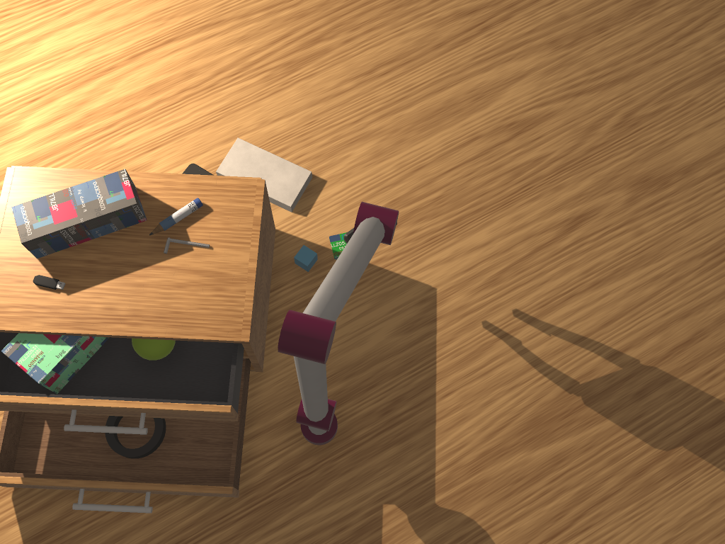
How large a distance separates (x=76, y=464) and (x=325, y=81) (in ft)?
3.136

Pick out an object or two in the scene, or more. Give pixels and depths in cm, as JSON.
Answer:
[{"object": "marker", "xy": [178, 216], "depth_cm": 132.8}, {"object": "box", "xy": [78, 214], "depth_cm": 126.8}]

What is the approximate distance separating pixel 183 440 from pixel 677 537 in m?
0.927

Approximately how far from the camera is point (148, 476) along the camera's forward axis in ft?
4.555

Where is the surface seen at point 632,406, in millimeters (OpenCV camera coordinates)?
(525, 261, 1471)

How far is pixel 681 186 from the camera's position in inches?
64.61

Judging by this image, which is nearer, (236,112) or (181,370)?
(181,370)

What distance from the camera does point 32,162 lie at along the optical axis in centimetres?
162.7

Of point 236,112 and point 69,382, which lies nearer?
point 69,382

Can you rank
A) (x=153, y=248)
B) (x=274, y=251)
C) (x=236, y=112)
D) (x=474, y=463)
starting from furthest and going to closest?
1. (x=236, y=112)
2. (x=274, y=251)
3. (x=474, y=463)
4. (x=153, y=248)

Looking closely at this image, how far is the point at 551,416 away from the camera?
146.0 centimetres

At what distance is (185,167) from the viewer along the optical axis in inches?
64.21

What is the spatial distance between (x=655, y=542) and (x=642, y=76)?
101.2 cm

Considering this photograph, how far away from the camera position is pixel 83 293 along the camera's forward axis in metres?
1.291

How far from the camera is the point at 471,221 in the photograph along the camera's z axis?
5.253ft

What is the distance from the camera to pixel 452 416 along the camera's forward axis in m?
1.456

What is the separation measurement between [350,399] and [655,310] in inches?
25.40

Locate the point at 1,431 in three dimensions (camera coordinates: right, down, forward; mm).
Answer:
(-640, 282, 1343)
